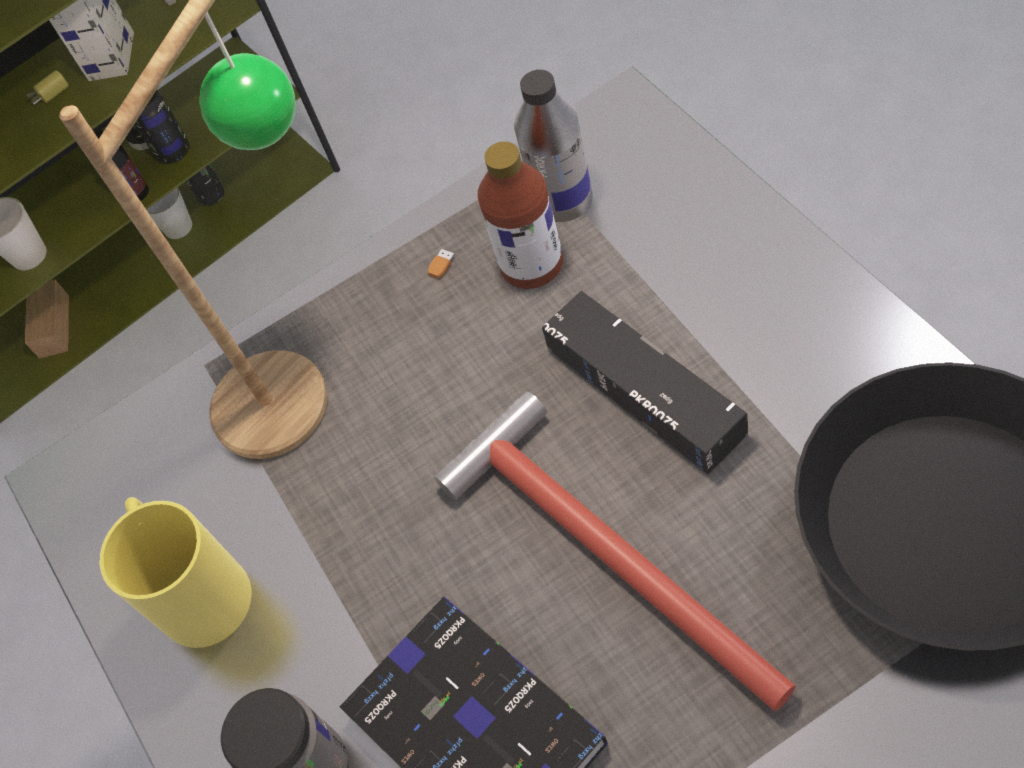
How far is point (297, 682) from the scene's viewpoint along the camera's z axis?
3.355 ft

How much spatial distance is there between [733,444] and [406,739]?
1.169 ft

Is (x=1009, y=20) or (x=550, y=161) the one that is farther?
(x=1009, y=20)

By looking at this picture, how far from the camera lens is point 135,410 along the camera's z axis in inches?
46.84

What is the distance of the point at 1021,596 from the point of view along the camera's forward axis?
950 mm

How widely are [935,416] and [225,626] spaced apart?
0.609m

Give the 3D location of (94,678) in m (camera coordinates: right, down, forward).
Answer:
(-0.629, 0.443, 1.902)

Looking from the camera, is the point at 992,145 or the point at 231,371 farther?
the point at 992,145

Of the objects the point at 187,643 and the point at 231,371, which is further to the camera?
the point at 231,371

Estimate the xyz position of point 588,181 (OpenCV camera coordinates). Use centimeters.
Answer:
(7.2, -19.2, 119.6)

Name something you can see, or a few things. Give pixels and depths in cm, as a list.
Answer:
- bottle (553, 145): 112.1 cm
- plug (440, 264): 120.3 cm

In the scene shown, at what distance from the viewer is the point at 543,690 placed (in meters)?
0.960

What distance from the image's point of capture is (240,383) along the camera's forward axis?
1166 millimetres

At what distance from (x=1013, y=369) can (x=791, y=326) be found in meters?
0.933

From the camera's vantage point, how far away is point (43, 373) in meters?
2.211

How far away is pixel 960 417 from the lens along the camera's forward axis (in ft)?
3.390

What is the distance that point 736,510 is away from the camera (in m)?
1.031

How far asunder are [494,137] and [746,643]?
150.5 centimetres
